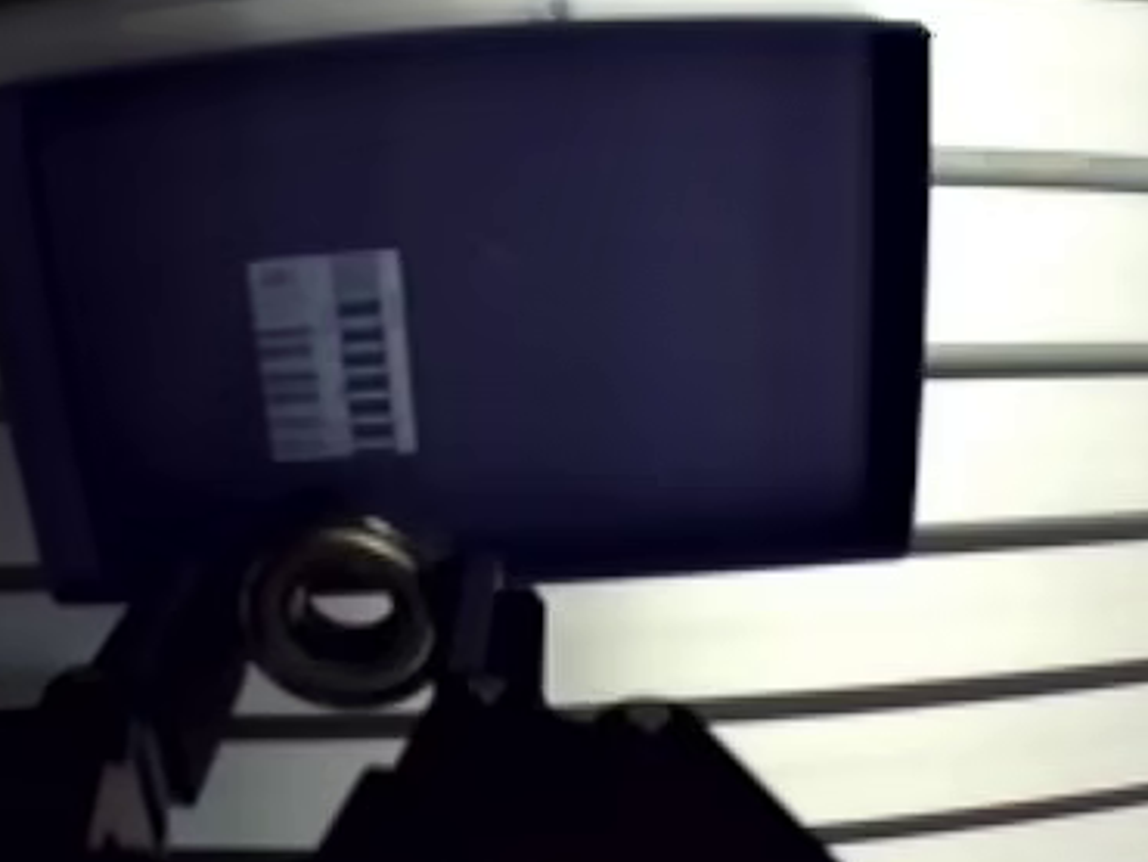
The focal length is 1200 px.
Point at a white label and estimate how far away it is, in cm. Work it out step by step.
Location: (324, 299)
Edge pixels: (323, 257), (341, 457)
Size in the image = √((341 - 323)² + (457 - 257)²) = 201 px
Actual size ≈ 4.9 cm
Depth = focal length · actual size / size in the image = 1200 · 4.9 / 201 = 29.3 cm
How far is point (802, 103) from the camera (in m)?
0.26
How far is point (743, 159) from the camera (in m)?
0.26
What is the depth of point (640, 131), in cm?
25.9
